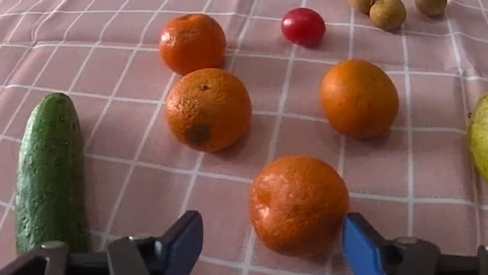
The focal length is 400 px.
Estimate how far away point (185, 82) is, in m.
0.214
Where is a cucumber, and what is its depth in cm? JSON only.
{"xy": [50, 174], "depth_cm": 18.5}
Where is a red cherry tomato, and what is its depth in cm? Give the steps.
Pixel: (304, 27)
Edges: (282, 18), (324, 34)
Size in pixels = sqrt((324 - 282)^2 + (34 - 18)^2) = 45 px
Physical size: about 3.0 cm
Distance from the camera = focal length * physical size / size in pixels = 400 * 3.0 / 45 = 26.7 cm
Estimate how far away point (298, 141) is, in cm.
23.0
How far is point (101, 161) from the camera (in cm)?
22.8
